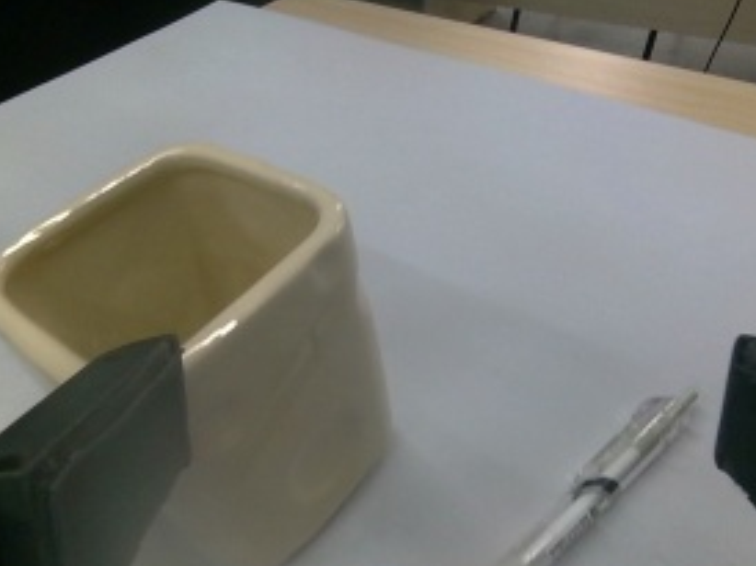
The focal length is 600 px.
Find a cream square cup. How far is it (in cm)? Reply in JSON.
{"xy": [205, 255], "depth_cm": 21.2}
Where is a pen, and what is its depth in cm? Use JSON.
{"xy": [638, 443], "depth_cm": 21.0}
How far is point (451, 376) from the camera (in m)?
0.247
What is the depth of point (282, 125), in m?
0.405
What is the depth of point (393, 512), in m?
0.210
